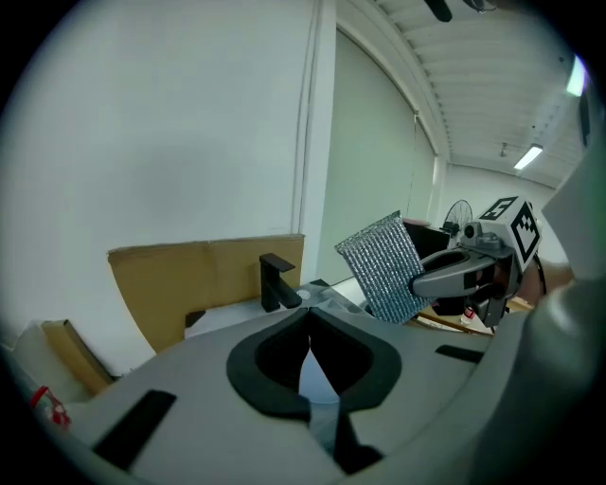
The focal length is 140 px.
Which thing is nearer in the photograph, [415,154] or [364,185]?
[364,185]

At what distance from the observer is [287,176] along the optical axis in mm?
456

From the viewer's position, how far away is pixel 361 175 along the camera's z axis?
963 mm

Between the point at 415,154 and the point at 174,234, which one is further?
the point at 415,154

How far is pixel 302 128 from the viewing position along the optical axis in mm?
426

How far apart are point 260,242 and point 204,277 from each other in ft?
0.639

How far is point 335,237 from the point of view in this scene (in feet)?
3.203

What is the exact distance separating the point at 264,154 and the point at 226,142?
0.384 ft

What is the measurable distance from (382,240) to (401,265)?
4.0 cm

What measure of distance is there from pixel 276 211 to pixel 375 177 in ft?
3.307

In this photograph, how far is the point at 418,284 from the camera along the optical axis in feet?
0.443

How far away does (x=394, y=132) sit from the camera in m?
1.091

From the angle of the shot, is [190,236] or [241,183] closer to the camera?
[190,236]

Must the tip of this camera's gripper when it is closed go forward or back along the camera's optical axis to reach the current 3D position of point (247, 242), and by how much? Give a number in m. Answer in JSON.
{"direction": "forward", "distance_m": 0.293}

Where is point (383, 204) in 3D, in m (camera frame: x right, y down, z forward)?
(0.759, -0.351, 1.259)

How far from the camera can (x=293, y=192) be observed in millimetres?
484

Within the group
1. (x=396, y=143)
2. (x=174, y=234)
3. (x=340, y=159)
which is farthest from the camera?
(x=396, y=143)

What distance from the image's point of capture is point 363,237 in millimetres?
162

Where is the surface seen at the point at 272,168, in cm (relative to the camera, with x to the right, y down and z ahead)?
(-10.5, -22.9, 41.9)

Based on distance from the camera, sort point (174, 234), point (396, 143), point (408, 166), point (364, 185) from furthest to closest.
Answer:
1. point (408, 166)
2. point (396, 143)
3. point (364, 185)
4. point (174, 234)

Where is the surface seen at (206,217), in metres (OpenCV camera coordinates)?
(-0.270, -0.063, 0.345)

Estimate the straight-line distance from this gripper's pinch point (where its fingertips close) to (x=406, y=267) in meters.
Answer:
0.121

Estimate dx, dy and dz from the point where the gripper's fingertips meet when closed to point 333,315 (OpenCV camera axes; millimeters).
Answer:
(11, -2, -21)

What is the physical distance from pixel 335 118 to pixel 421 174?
1.982m

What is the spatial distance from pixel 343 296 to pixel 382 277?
0.384 m

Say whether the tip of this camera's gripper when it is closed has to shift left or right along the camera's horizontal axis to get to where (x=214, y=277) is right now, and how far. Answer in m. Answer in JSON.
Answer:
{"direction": "left", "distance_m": 0.268}

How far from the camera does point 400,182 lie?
4.471 feet
